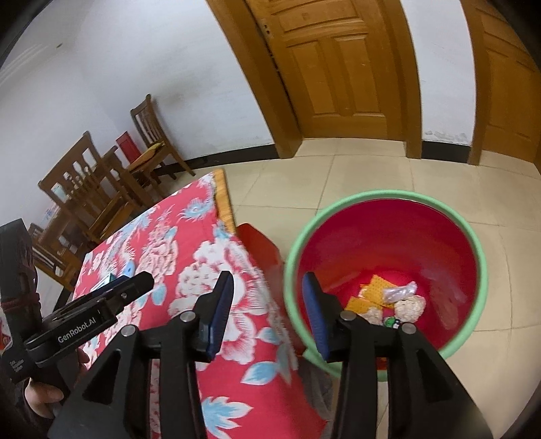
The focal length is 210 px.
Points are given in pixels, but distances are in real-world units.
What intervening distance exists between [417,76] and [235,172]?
143.2 centimetres

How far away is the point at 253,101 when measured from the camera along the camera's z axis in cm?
118.8

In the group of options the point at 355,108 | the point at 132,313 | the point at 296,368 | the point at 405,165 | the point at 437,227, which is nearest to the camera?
the point at 296,368

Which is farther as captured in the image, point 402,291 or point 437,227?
point 402,291

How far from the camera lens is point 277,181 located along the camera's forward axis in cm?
130.9

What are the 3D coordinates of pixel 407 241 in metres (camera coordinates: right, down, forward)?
(0.231, 0.030, 0.289)

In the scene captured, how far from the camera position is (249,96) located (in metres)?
1.164

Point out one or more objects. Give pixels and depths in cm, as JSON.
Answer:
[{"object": "red stool", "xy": [260, 243], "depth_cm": 42.6}]

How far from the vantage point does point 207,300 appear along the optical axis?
91 mm

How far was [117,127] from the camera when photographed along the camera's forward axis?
187.8cm

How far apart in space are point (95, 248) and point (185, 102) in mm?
1356

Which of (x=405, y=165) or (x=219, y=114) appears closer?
(x=405, y=165)

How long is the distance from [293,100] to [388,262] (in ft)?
4.497

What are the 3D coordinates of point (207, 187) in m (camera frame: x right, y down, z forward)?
(-0.131, -0.078, 0.425)

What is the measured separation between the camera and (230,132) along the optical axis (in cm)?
147.5

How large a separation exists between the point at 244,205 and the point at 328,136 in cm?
82.7

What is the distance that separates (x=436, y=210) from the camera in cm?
21.0

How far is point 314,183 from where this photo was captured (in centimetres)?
116.8
